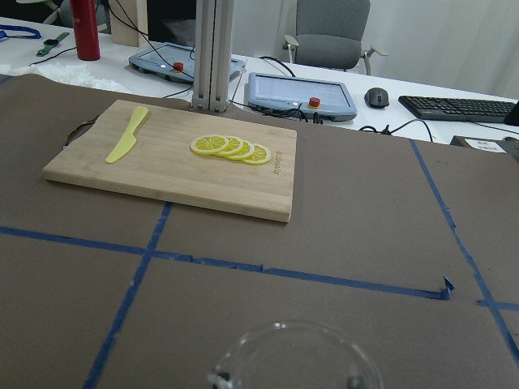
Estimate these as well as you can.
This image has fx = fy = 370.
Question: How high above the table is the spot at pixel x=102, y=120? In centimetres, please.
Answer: It's 1.8 cm up.

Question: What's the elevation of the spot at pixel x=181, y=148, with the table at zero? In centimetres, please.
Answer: It's 1.8 cm up.

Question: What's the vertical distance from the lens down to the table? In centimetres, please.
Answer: It's 32.3 cm up.

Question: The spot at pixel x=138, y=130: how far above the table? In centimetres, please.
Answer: Its height is 1.9 cm.

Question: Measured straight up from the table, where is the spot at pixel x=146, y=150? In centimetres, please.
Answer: Its height is 1.8 cm.

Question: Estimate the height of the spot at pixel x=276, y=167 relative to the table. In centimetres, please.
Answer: It's 1.8 cm up.

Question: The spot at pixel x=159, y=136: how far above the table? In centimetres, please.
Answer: It's 1.9 cm up.

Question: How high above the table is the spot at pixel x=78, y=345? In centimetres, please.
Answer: Its height is 0.0 cm.

